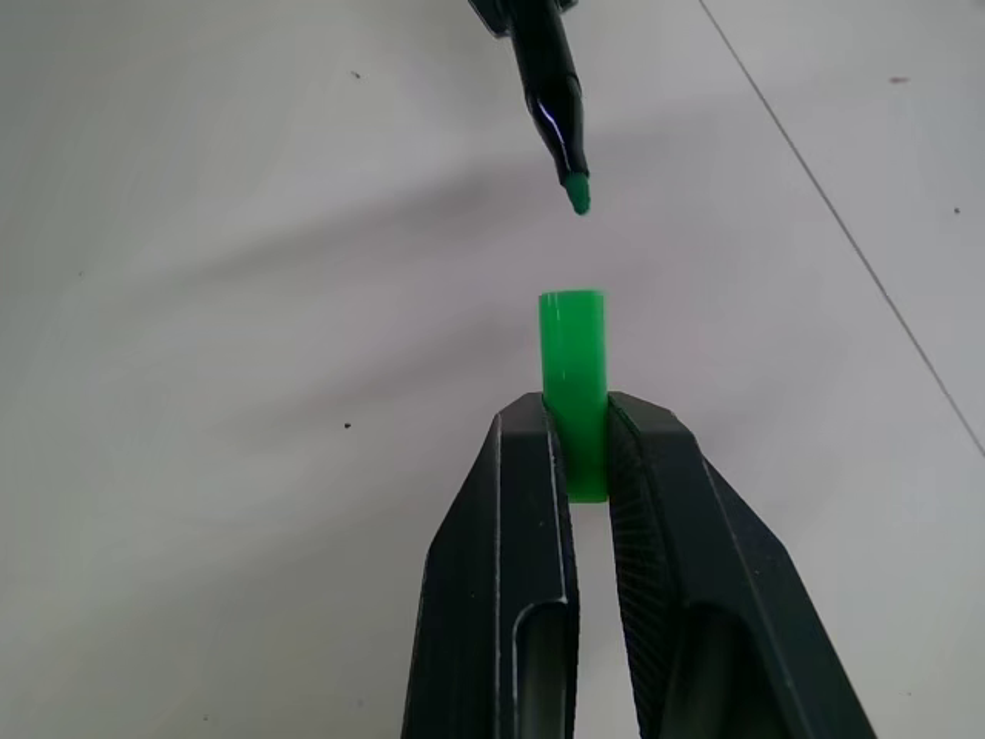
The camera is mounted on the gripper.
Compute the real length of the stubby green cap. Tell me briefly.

The overall length of the stubby green cap works out to 3.3 cm.

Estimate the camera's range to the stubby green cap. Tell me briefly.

The range from the camera to the stubby green cap is 9.4 cm.

